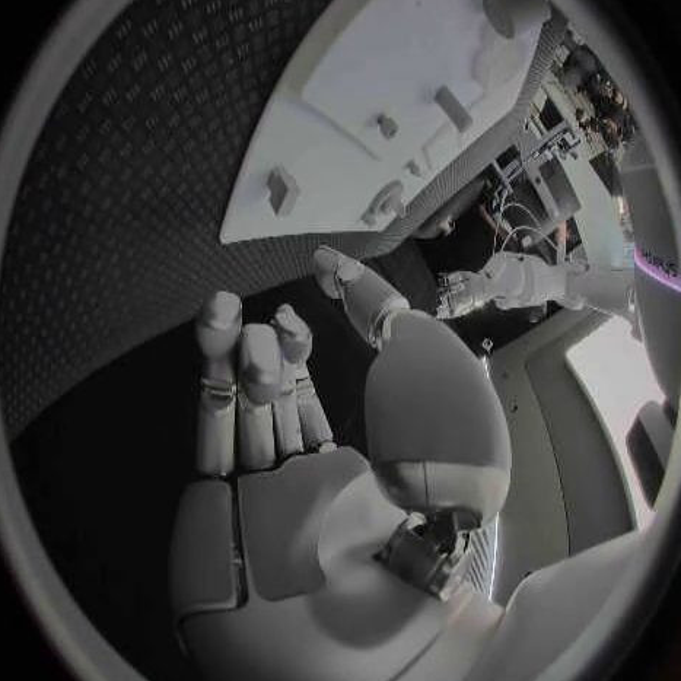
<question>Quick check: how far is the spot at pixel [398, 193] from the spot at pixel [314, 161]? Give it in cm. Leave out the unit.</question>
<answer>17.9</answer>
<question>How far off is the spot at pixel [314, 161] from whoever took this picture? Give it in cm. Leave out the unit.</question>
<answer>13.3</answer>
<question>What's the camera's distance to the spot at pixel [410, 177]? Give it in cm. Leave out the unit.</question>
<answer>26.5</answer>
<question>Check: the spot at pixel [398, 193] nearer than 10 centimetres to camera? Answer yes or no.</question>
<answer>No</answer>
